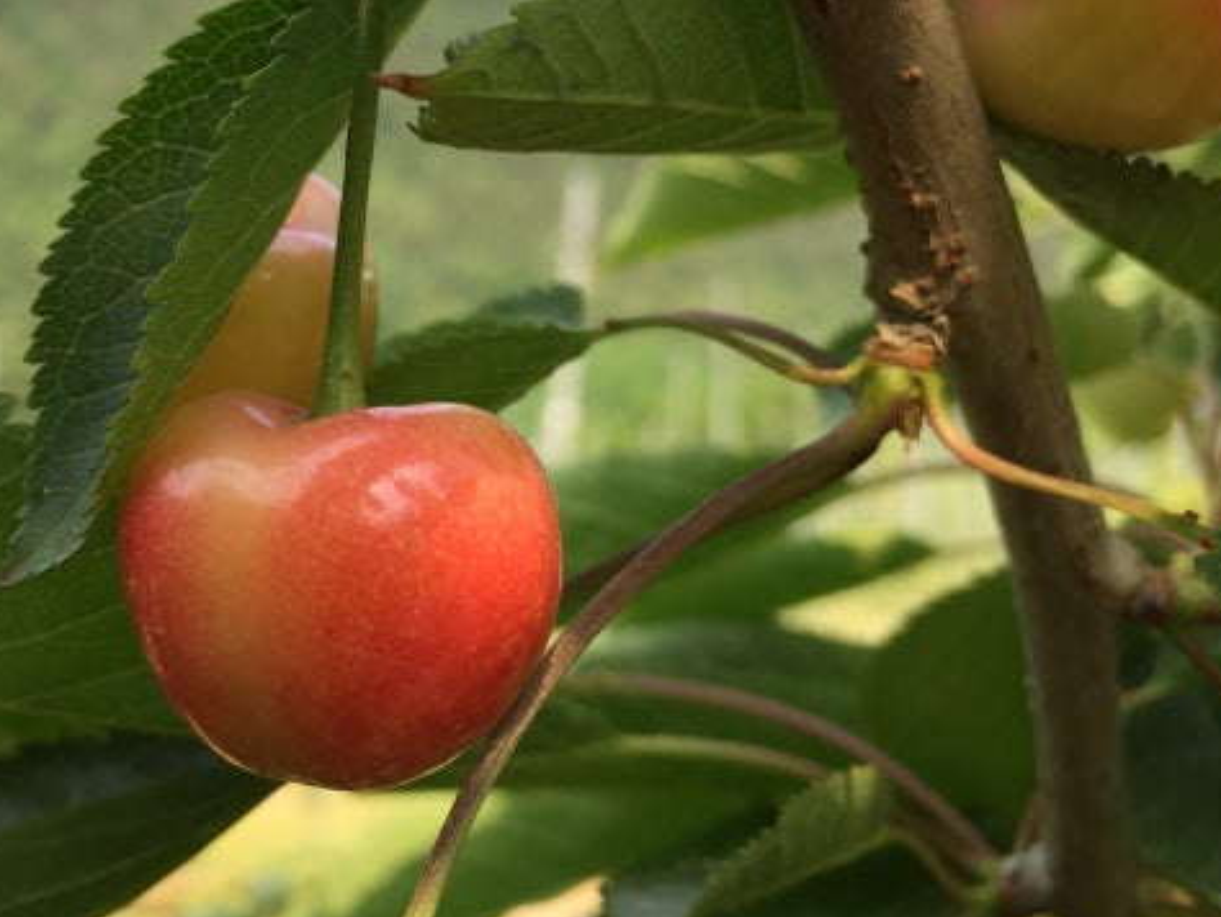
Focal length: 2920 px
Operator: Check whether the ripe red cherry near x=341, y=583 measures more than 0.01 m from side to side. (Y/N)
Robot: Y
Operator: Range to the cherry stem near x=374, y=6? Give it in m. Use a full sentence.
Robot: The cherry stem near x=374, y=6 is at a depth of 0.148 m.
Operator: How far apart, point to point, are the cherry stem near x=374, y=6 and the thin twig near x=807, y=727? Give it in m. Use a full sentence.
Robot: The actual distance between the cherry stem near x=374, y=6 and the thin twig near x=807, y=727 is close to 0.085 m.
